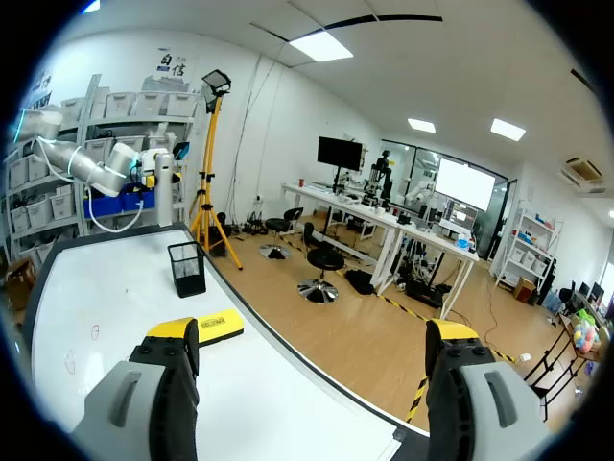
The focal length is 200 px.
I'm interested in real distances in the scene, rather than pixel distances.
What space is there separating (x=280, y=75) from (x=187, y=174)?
2.04m

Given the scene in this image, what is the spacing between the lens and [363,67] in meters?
2.14

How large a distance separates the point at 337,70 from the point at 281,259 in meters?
2.97

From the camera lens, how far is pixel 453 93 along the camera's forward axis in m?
1.86

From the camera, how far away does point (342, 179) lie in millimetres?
3454

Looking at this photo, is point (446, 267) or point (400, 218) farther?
point (446, 267)

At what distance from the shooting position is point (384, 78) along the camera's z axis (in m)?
2.27

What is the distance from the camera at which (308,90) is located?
2889 mm

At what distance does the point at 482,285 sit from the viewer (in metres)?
2.52

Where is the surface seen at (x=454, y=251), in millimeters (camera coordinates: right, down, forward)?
(1124, 126, 1312)

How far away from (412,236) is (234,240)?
203.1 cm

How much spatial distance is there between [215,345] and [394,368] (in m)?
1.28

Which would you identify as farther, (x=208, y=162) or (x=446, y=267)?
(x=446, y=267)

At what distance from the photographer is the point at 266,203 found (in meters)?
3.17

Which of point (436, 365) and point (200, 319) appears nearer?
point (436, 365)

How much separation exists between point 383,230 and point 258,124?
307.4 cm

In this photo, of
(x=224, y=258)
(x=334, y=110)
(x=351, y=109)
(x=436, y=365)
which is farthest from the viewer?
(x=351, y=109)

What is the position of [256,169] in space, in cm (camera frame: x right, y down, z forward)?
(-82.1, -97.0, 280.9)

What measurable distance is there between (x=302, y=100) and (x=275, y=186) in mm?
1595

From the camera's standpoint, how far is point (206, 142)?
5.661ft

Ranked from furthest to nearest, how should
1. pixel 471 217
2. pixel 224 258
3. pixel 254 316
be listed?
pixel 224 258
pixel 471 217
pixel 254 316

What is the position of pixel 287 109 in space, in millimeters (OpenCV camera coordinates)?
(-396, -1996, 2774)

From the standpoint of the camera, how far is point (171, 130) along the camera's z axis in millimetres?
1556
